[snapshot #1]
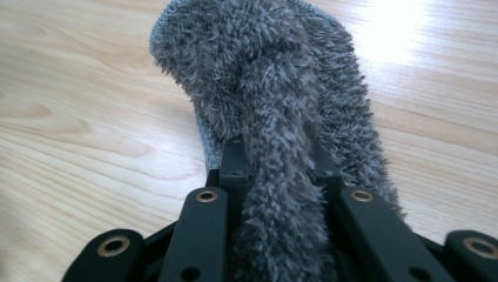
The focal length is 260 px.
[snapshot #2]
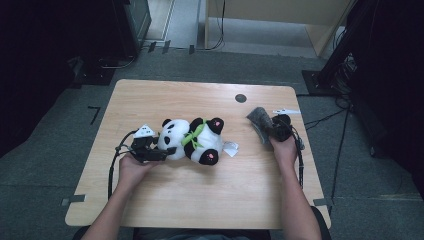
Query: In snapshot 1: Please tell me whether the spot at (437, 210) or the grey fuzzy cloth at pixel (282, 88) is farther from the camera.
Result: the spot at (437, 210)
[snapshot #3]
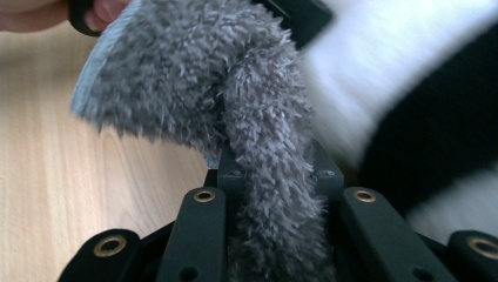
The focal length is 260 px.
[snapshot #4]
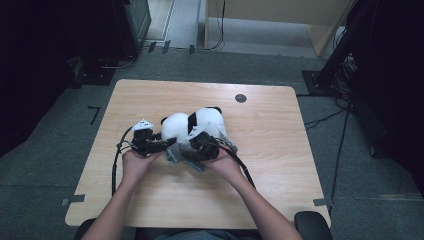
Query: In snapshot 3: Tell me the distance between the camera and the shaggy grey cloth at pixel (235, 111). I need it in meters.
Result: about 0.081 meters
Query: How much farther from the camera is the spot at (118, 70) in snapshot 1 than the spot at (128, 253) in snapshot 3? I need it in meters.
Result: 0.126 meters
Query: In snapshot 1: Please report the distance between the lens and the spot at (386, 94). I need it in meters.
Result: about 0.144 meters
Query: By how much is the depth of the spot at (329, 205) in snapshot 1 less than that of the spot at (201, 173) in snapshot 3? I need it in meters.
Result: 0.086 meters
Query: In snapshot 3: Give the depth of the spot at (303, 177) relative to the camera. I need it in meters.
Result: about 0.074 meters
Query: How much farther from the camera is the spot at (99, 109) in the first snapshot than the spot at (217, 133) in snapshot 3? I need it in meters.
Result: 0.072 meters
